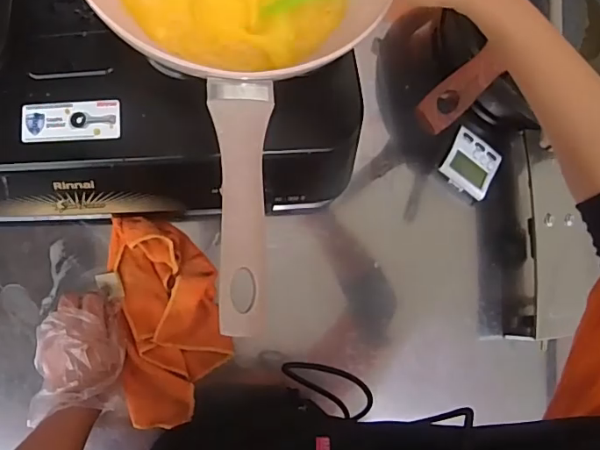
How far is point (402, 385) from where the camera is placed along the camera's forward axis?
0.620 m

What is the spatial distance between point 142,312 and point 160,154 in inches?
6.74

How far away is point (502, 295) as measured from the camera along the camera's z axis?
0.682 meters

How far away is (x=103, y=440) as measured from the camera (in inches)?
21.25

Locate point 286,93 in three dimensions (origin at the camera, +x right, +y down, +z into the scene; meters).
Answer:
(-0.011, -0.133, 0.548)

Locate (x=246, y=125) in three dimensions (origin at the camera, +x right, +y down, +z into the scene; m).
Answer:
(-0.039, -0.074, 0.402)

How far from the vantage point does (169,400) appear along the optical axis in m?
0.554

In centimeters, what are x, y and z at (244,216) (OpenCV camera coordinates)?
(-4.0, -0.6, 38.2)

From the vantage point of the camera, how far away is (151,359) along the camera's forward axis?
1.828 ft

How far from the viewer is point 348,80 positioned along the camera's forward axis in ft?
1.819

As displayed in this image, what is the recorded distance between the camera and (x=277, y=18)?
478 millimetres

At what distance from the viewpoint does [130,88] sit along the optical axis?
0.497 m

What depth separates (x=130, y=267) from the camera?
1.841 feet
